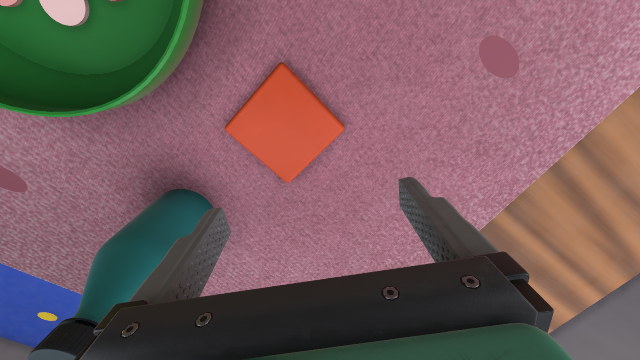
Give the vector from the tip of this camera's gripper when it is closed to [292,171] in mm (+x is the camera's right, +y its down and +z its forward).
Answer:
(-24, -26, 111)

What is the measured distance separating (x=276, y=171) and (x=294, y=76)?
0.10 metres

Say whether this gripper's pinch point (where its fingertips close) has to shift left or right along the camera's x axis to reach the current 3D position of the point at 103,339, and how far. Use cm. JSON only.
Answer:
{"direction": "left", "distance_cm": 5.3}

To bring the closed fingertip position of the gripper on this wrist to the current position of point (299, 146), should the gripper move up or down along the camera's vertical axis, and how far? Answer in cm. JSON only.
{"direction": "up", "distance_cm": 5.1}

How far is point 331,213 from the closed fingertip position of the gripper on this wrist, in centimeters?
14.4

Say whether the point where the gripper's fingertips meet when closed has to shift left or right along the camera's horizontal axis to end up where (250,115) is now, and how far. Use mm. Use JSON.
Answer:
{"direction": "left", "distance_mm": 63}

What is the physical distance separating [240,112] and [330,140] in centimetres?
9.2

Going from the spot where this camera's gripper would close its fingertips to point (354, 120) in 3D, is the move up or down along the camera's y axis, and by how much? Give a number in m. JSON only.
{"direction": "up", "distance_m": 0.078}

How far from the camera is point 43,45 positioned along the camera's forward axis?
0.745ft

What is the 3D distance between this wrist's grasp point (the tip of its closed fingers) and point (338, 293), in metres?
0.10

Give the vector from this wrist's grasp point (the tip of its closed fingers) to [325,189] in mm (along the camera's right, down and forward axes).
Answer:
(11, -6, 128)

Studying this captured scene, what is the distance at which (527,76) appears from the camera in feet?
0.82

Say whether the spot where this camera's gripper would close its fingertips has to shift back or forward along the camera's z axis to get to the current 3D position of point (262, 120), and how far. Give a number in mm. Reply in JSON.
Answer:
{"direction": "forward", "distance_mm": 88}

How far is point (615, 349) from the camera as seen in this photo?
1.36 meters

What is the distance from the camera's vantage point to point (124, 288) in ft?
0.60

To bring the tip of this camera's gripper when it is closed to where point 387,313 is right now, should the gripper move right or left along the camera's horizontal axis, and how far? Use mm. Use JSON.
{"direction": "right", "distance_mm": 22}

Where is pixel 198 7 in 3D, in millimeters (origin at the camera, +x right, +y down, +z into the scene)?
(-92, -131, 194)

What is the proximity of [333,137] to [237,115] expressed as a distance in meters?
0.10

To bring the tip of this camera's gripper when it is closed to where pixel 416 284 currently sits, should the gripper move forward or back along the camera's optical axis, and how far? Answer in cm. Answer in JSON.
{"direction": "back", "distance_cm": 9.6}

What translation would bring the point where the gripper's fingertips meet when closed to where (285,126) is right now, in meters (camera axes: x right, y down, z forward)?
(-0.029, -0.070, 0.091)
